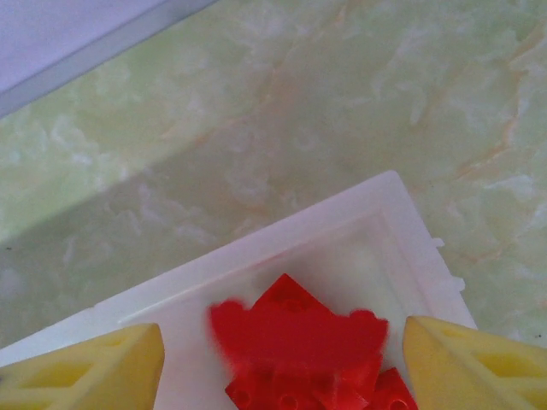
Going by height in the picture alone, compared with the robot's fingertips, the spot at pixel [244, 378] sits lower.
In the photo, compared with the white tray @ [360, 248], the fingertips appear lower.
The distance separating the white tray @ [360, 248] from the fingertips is 0.10 m.
